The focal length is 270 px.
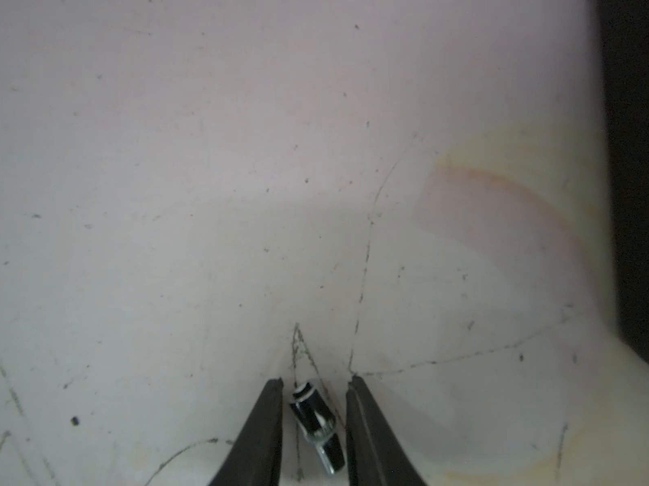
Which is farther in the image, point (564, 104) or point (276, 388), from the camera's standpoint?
point (564, 104)

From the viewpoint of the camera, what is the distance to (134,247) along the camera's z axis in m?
0.099

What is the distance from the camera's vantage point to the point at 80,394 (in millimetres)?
95

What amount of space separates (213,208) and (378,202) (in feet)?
0.207

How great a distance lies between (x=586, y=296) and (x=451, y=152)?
7.1cm

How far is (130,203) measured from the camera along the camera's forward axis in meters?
0.100

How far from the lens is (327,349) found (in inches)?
3.99

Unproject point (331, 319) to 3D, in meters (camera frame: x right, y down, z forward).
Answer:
(0.002, 0.026, 0.102)

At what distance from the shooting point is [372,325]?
0.103m

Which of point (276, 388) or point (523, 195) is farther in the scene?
point (523, 195)

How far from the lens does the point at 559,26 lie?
0.114 meters

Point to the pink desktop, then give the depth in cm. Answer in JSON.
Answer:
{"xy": [179, 211], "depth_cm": 10.1}

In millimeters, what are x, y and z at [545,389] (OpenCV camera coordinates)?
(81, 50, 105)

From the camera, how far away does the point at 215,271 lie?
0.330 feet

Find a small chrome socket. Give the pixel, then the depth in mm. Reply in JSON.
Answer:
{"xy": [316, 420], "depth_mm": 96}

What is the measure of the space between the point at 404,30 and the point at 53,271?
0.163m

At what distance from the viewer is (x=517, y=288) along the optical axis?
107 millimetres

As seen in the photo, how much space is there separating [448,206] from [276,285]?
7.2 centimetres
